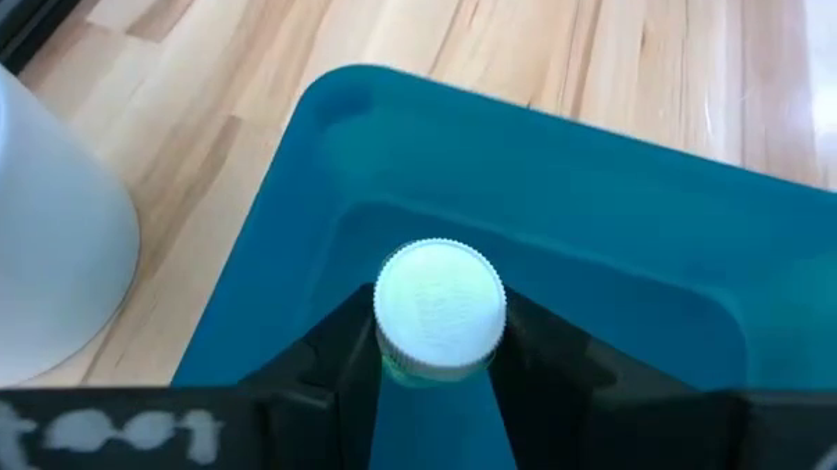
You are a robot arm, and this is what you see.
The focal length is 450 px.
### Is the closest approach of the TCP's axis to the white plant pot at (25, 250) within 47 millimeters? True or false?
False.

### By how much should the gripper move forward to bring its tips level with the white plant pot in millimeters?
13 millimeters.

### How far is the pill bottle from where the fingertips are in millimeters?
24 millimeters.

